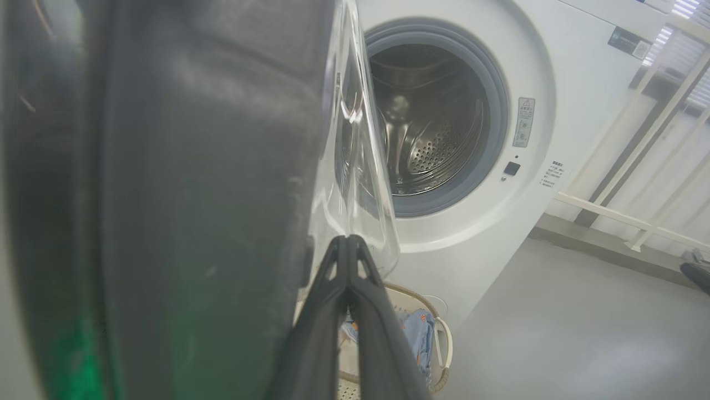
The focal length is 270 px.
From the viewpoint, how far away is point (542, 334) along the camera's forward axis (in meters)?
0.86

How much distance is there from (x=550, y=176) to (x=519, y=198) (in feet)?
0.21

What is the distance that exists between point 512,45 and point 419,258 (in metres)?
0.42

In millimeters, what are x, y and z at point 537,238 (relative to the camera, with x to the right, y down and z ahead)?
(979, 143, 1465)

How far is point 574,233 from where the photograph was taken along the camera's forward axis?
1.50 metres

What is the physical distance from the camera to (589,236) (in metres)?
1.51

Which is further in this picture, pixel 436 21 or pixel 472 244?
pixel 472 244

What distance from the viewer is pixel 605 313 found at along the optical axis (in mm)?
1045

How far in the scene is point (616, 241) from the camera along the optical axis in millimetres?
1539

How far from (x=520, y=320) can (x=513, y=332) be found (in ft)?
0.26

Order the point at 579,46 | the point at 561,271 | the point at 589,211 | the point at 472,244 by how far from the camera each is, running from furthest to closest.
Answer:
the point at 589,211 → the point at 561,271 → the point at 472,244 → the point at 579,46

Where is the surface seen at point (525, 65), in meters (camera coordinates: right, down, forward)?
(0.271, -0.236, 0.429)

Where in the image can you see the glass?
[355, 166]

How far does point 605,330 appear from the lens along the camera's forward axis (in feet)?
3.12

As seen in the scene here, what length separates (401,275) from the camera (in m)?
0.64

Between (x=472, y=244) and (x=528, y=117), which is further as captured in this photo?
(x=472, y=244)

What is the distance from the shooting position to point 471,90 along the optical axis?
18.01 inches

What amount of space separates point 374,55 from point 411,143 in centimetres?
17.2
